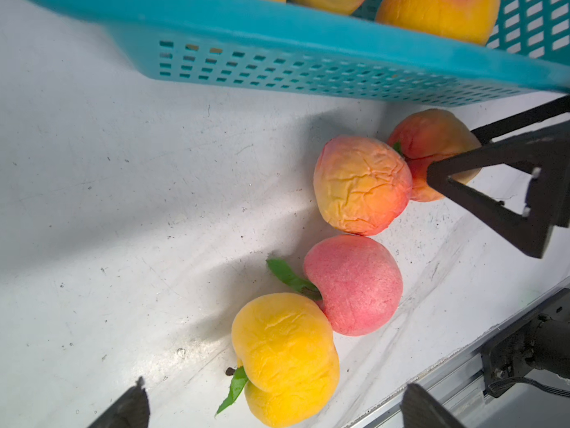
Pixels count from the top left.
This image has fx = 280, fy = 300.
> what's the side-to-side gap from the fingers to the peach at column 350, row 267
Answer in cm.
Right 5.6 centimetres
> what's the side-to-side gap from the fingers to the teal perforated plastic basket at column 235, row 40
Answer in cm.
Left 1.1 centimetres
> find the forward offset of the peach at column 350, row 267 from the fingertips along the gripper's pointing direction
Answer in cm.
Approximately 9.3 centimetres
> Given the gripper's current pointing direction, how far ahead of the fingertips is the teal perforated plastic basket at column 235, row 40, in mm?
Approximately 54 millimetres
